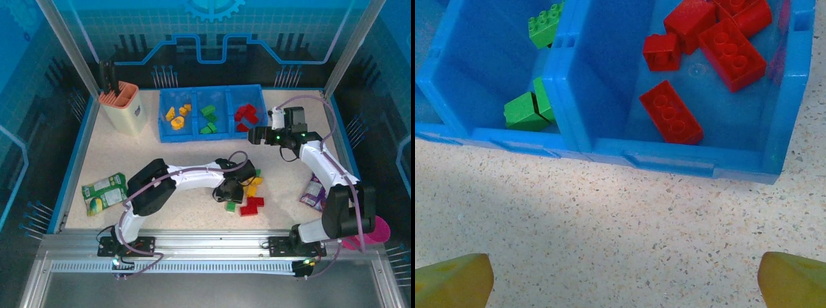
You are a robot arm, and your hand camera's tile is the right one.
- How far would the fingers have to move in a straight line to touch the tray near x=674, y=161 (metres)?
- 0.126 meters.
